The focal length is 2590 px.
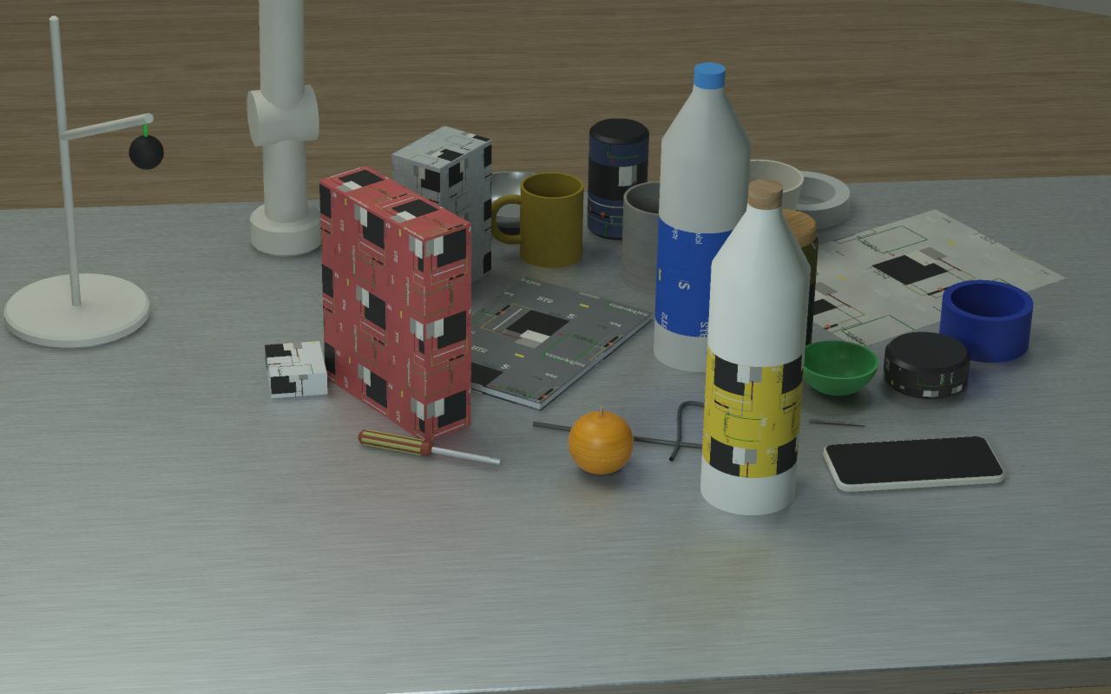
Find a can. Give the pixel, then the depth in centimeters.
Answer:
[614,172], 283.8 centimeters

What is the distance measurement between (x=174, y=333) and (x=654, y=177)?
7.844 feet

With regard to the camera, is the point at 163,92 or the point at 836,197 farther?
the point at 163,92

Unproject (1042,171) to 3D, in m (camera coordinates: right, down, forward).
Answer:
(0.944, -0.341, 5.022)

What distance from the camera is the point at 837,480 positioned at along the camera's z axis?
7.937ft

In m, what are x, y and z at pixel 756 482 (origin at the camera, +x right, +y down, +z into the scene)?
(0.183, 0.124, 2.358)

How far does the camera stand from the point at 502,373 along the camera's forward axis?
2.586 meters

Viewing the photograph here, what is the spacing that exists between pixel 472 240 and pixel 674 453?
0.416 meters

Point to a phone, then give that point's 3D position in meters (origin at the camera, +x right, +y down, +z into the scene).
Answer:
(913, 464), at (0.338, 0.111, 2.444)

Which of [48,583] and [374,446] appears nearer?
[48,583]

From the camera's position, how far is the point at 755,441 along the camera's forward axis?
2337 millimetres

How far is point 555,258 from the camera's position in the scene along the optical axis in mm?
2812

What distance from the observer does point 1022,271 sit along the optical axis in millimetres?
2828

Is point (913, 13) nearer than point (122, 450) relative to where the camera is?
No

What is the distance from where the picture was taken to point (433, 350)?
244.0cm

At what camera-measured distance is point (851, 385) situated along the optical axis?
2548 millimetres

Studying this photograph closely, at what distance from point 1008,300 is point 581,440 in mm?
546

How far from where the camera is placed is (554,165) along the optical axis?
5010 millimetres

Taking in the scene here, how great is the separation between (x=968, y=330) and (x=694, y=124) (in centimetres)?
36.8
